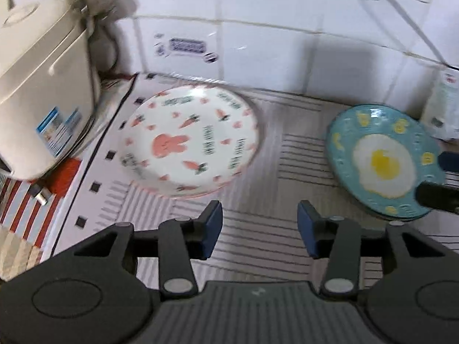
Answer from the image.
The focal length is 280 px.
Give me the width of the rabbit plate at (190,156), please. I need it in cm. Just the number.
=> 21.2
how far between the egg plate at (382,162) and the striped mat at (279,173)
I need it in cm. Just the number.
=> 17.4
